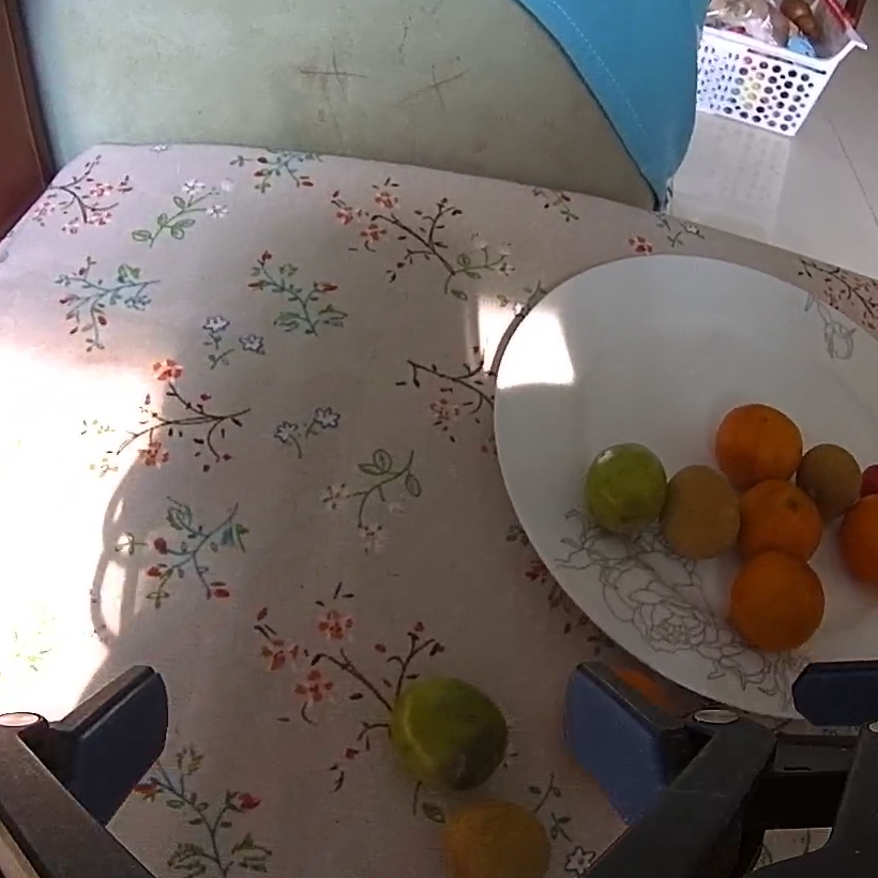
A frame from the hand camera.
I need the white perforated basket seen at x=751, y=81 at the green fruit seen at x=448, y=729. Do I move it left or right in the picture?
left
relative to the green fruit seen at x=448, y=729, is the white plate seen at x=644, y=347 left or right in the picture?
right
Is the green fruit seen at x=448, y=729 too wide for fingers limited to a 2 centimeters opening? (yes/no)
yes
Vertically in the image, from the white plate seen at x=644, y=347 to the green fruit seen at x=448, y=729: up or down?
down
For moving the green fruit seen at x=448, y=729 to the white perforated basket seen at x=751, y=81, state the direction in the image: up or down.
up
